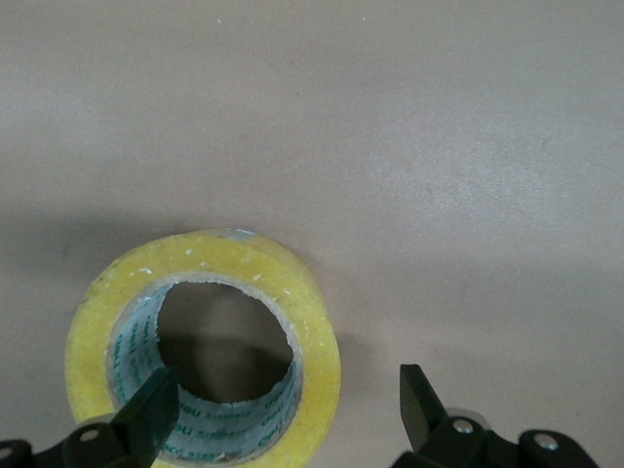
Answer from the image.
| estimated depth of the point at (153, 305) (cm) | 17 |
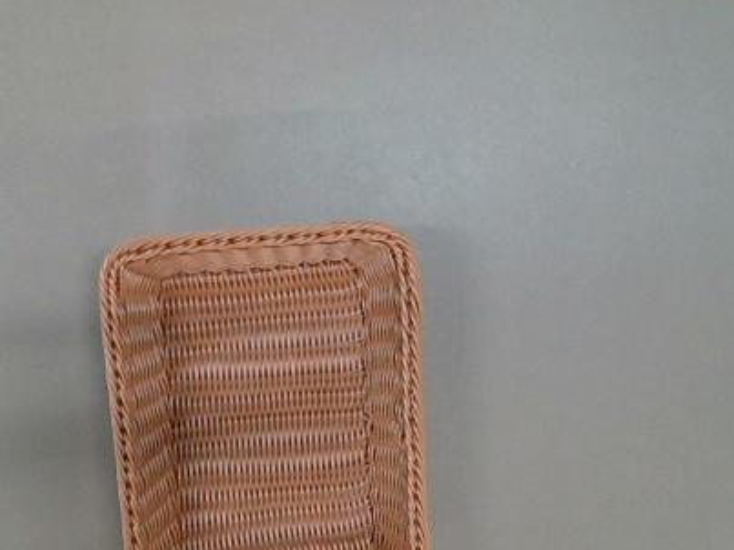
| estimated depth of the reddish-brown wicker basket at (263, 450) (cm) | 60 |
